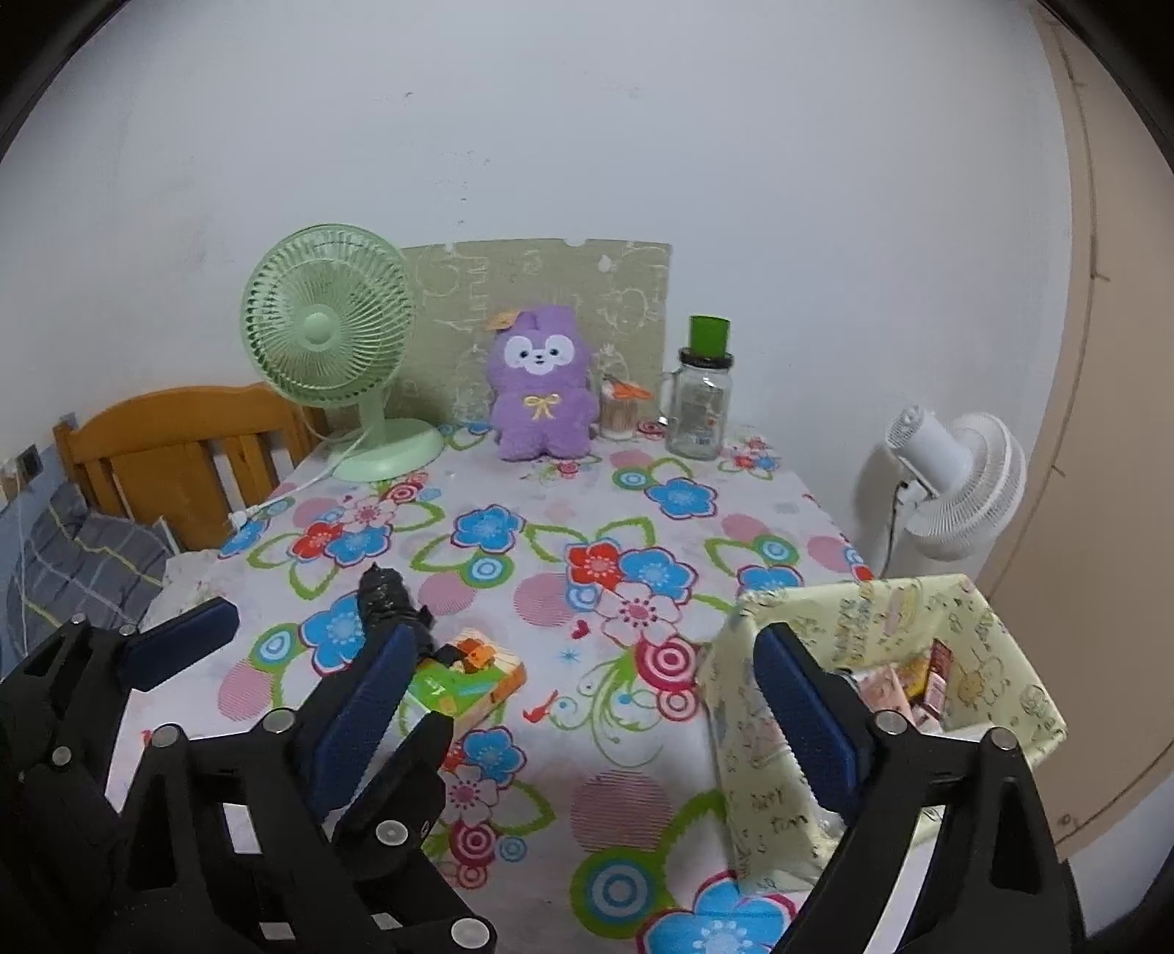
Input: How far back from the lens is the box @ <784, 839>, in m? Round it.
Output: 0.13 metres.
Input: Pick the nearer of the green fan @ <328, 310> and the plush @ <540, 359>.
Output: The green fan.
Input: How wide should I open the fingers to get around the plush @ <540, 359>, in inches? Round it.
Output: 5 inches.
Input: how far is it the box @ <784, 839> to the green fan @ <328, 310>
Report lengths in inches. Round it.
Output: 21 inches.
